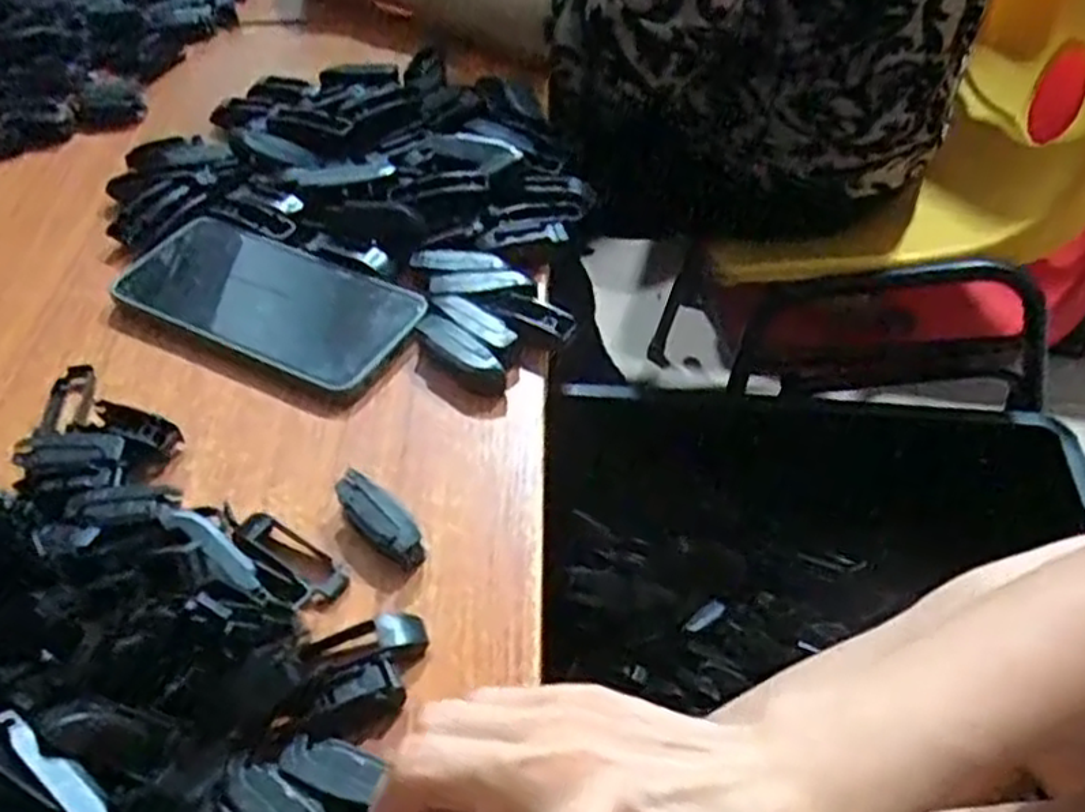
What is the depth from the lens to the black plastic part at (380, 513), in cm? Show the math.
Edge pixels: (340, 478), (423, 562)
Real size across the view ≈ 4.9 cm
Size in the image = √((423 - 340)² + (562 - 478)²) = 118 px
Focal length ≈ 880 px
Depth = focal length × real size / size in the image = 880 × 4.9 / 118 = 36.5 cm
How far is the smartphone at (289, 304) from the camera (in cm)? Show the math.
Edge pixels: (141, 256), (395, 350)
Real size across the view ≈ 14.5 cm
Size in the image = √((395 - 141)² + (350 - 256)²) = 271 px
Depth = focal length × real size / size in the image = 880 × 14.5 / 271 = 47.1 cm
